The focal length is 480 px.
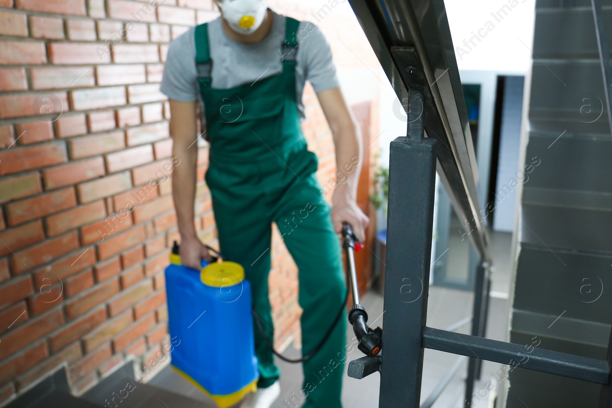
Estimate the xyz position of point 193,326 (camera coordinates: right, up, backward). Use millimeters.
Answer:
(-342, -374, -1461)

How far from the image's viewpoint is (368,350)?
24.3 inches

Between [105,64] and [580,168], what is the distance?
151cm

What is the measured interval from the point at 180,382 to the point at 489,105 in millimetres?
3301

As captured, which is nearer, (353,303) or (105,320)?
(353,303)

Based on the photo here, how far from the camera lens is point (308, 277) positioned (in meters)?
1.45

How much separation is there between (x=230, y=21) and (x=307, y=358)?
1.02 meters

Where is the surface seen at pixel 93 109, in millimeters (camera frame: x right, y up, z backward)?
(-702, 312, -1590)

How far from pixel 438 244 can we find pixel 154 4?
342 cm

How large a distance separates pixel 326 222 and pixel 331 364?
1.37 feet

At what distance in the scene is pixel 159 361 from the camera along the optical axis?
2012 millimetres

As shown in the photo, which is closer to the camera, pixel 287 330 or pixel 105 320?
pixel 105 320

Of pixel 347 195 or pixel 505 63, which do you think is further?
pixel 505 63

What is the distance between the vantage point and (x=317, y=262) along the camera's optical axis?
144 cm

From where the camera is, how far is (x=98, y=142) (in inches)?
63.8

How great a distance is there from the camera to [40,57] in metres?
1.40

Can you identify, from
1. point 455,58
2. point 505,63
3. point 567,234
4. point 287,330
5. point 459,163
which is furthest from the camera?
point 505,63

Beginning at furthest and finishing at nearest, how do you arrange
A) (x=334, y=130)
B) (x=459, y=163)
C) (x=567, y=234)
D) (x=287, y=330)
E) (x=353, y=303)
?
(x=287, y=330) > (x=334, y=130) > (x=567, y=234) > (x=353, y=303) > (x=459, y=163)

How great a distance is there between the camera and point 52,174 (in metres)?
1.48

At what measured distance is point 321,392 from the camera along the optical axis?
1.40m

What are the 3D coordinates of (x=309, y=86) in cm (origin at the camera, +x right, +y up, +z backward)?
(2, 71, -284)

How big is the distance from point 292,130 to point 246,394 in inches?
37.8

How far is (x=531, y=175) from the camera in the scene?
1.33 m
